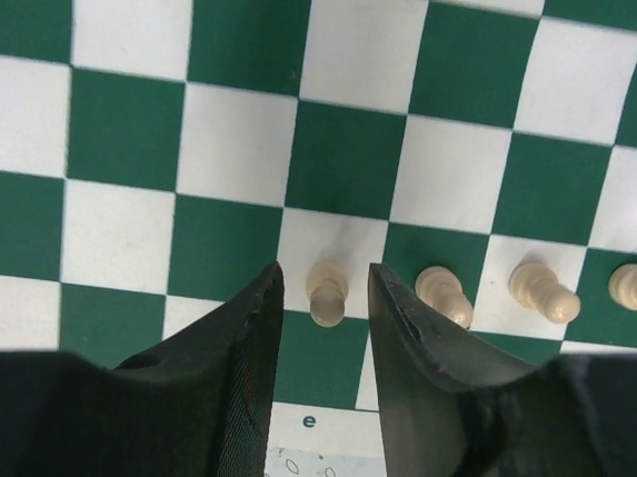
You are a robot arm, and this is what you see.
By my estimate, the board @ x=159, y=115 is 15.8 cm from the camera.
Measured across, the pawn @ x=535, y=288 comes to 1.3 cm.
Looking through the camera, the pawn @ x=535, y=288 is about 16.2 cm away.
